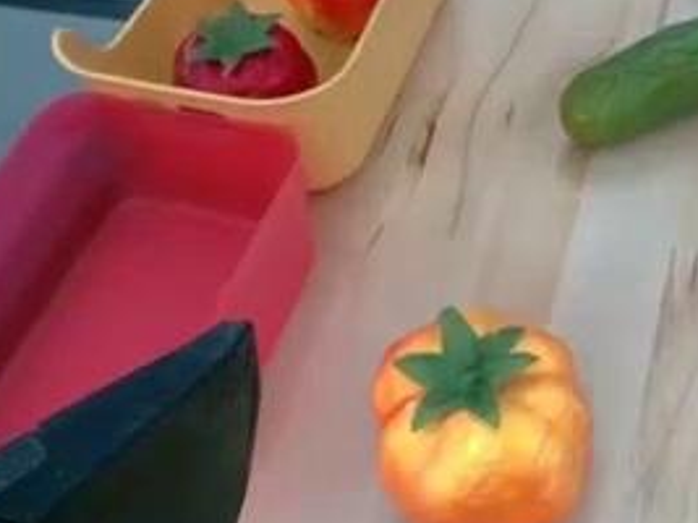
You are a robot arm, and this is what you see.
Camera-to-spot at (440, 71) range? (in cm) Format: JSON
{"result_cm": 44.0}
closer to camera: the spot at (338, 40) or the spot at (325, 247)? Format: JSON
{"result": "spot at (325, 247)"}
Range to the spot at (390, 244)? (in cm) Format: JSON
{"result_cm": 38.6}
